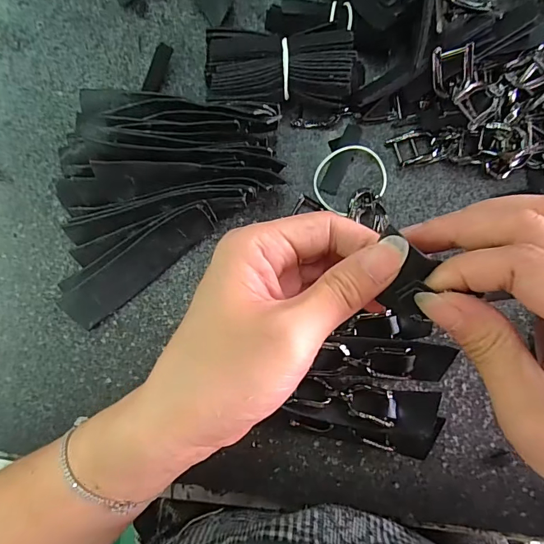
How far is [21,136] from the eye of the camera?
0.953ft

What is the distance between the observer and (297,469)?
271mm

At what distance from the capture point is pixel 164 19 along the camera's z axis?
0.947 feet

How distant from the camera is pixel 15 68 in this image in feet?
0.956

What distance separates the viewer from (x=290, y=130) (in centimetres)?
28.1

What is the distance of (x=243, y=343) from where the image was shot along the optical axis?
5.92 inches

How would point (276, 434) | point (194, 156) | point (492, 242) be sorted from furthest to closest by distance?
point (276, 434) > point (194, 156) > point (492, 242)

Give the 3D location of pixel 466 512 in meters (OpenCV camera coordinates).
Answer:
(0.123, 0.152, 0.262)

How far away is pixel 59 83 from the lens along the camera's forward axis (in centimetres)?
29.0

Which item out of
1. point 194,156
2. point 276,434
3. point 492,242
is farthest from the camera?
point 276,434

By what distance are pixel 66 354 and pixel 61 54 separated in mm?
209

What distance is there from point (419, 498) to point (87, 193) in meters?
0.287

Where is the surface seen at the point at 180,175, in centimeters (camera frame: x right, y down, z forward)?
(-5.5, -5.8, 25.0)

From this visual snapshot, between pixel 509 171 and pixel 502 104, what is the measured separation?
4.2 cm

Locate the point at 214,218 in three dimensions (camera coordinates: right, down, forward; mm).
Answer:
(-37, -35, 268)

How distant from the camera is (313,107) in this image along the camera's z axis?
0.279 metres

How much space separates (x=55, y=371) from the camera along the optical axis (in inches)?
11.06

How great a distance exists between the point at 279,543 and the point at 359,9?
312 mm

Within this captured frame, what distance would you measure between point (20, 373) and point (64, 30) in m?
0.240

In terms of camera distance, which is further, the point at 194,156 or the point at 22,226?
the point at 22,226

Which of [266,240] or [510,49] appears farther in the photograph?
[510,49]

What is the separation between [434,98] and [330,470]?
24.8cm

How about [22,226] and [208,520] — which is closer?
[208,520]
